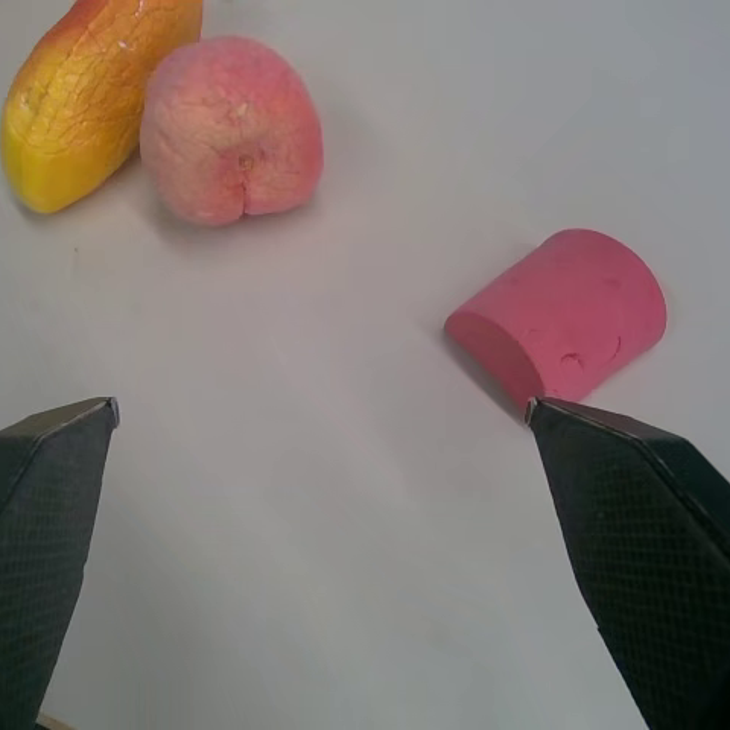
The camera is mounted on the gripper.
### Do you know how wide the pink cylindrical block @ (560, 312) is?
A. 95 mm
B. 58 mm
B

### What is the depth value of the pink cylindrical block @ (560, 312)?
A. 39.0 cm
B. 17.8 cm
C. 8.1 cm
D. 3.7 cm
B

